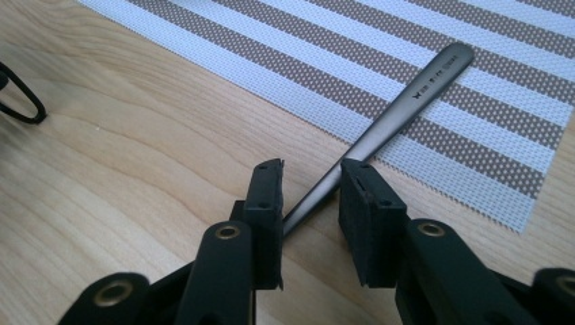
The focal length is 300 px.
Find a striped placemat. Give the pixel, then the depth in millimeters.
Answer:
[379,75], 131 millimeters

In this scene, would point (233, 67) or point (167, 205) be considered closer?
point (167, 205)

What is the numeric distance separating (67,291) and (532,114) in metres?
0.194

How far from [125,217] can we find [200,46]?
88mm

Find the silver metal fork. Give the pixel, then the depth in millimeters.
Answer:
(379, 127), 119 millimeters

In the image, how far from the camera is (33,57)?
0.154 metres

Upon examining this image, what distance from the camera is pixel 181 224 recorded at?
11.5 centimetres

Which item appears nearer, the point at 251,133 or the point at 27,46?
the point at 251,133

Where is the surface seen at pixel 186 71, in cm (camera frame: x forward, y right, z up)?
(14.2, -4.9, 4.4)

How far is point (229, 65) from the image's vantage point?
141 mm

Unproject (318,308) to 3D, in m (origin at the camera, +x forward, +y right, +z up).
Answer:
(0.101, 0.011, -0.050)

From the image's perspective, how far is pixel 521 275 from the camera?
0.323 feet

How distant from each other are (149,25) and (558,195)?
0.197 metres

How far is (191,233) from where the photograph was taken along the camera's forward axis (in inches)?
4.47

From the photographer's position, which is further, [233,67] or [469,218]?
[233,67]

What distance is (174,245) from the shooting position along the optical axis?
112 millimetres

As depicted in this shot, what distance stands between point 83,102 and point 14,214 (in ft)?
0.185

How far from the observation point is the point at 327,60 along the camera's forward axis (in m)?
0.137

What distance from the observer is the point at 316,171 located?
11.8 cm
